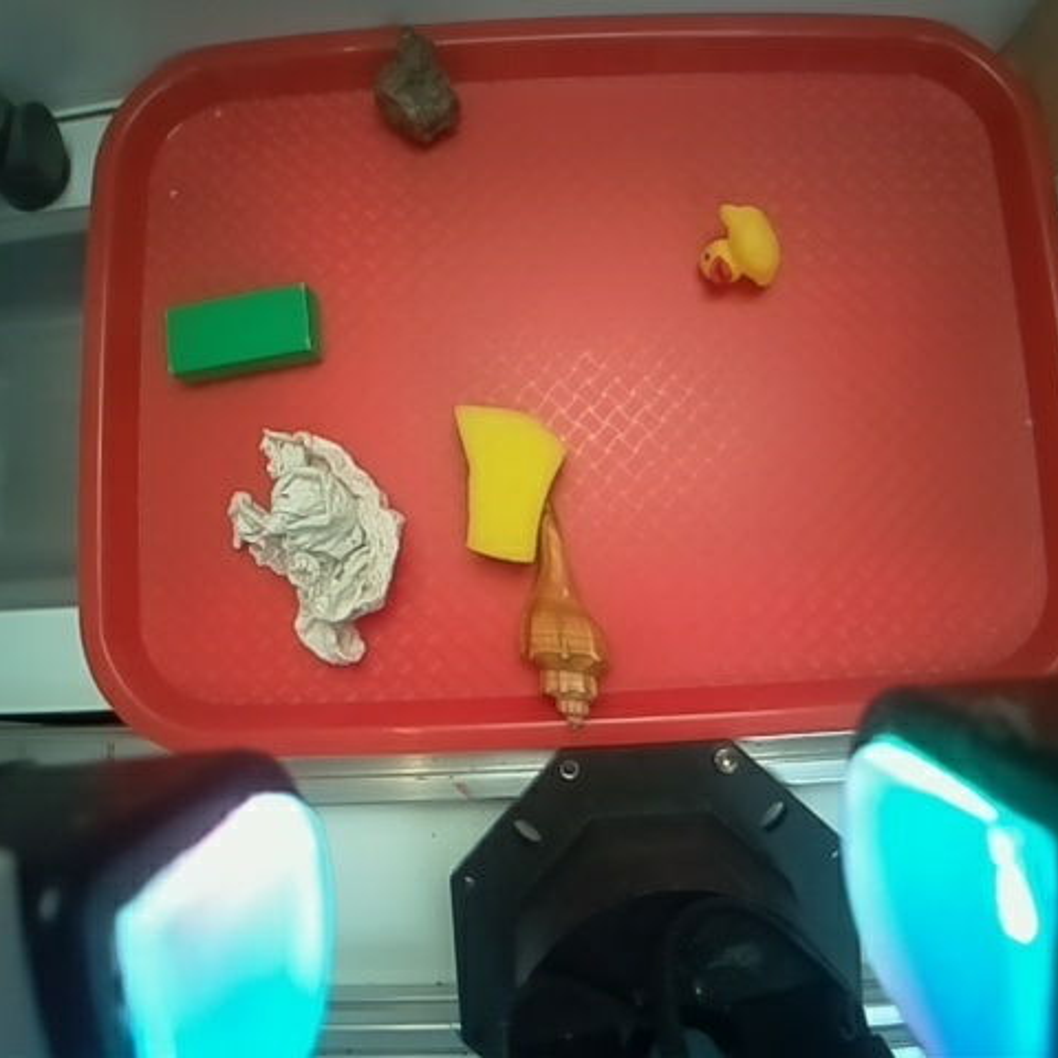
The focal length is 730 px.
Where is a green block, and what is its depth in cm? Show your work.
Location: (243, 331)
Opposite edges: (169, 346), (319, 320)
Span in the image = sqrt((319 - 169)^2 + (346 - 320)^2) = 152 px
True span ≈ 6.6 cm
Depth = focal length * true span / span in the image = 730 * 6.6 / 152 = 31.7 cm
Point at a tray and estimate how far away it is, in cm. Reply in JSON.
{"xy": [869, 554], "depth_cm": 30.9}
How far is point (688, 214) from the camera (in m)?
0.321
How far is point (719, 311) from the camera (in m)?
0.317
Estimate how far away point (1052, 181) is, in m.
0.316
